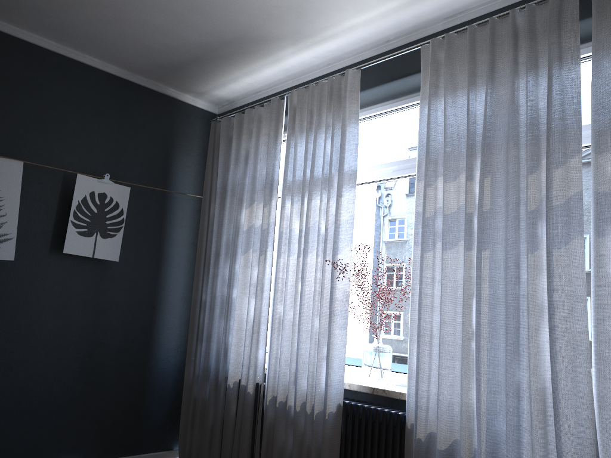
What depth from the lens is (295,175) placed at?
140 inches

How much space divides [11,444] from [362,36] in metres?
3.48

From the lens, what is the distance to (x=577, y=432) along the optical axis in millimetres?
2090

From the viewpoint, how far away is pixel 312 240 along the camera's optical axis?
3371 millimetres

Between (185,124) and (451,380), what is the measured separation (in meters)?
3.09

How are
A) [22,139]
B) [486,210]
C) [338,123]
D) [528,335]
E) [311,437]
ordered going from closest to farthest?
[528,335] < [486,210] < [311,437] < [338,123] < [22,139]

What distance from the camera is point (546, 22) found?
251cm

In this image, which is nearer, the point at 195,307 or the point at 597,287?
the point at 597,287

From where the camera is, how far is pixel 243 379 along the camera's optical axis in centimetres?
366

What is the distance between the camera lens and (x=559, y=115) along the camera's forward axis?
236 cm

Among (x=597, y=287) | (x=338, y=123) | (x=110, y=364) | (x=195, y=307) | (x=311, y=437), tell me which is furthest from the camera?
(x=195, y=307)

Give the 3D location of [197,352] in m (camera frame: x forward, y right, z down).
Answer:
(4.10, -0.83, 0.89)

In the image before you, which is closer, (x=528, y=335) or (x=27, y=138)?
(x=528, y=335)

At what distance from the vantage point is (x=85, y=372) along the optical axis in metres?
3.79

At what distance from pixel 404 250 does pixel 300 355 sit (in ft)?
3.04

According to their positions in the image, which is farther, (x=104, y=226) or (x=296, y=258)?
(x=104, y=226)

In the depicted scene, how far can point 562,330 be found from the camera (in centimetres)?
219

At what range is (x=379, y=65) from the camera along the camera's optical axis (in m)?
3.46

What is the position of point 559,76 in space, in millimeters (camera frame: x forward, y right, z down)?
(2388, 1148, -729)

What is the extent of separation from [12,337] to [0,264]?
1.59ft

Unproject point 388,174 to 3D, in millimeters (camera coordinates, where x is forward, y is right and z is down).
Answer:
(3503, 547, -417)

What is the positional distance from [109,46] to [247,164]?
50.1 inches

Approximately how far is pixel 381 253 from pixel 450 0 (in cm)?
155
